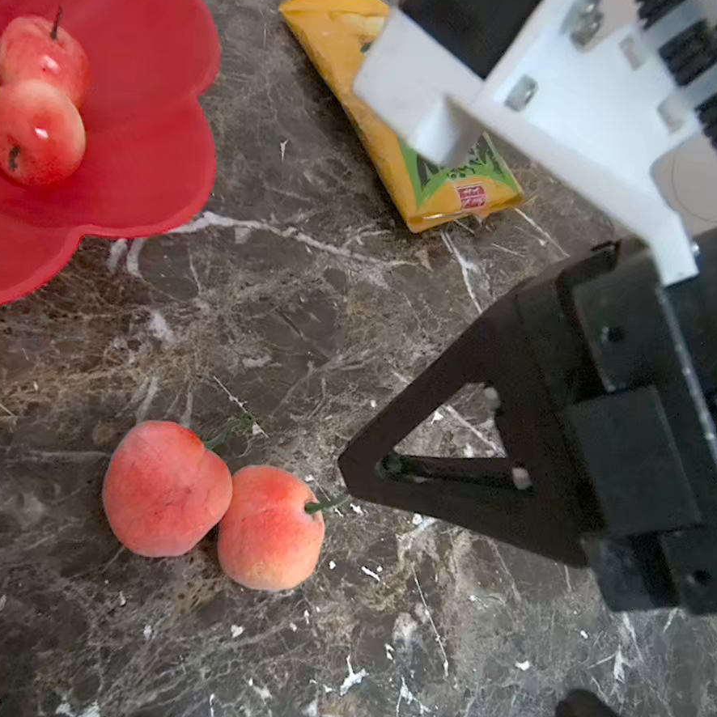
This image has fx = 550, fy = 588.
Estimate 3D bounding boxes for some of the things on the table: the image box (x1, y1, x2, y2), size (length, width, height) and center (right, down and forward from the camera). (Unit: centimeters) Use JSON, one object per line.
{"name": "pink peach", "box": [102, 421, 233, 557], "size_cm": [3.7, 3.3, 3.8], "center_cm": [-7.0, 4.6, 17.3]}

